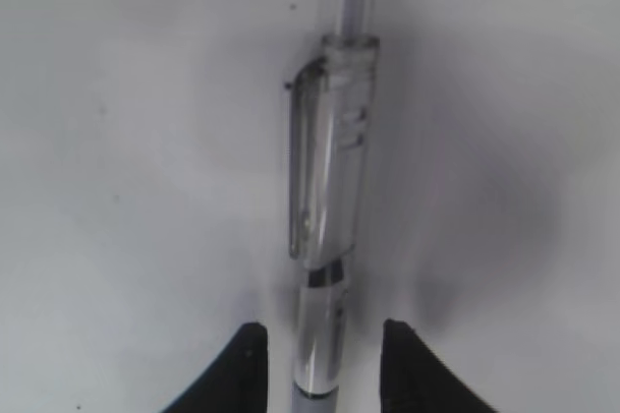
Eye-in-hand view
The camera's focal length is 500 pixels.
How far sideways, vertically and forward or back is the silver pen seen at (333,85) from the tool tip (inches)?

0.0 in to the right, 2.5 in up and 0.3 in back, relative to the hand.

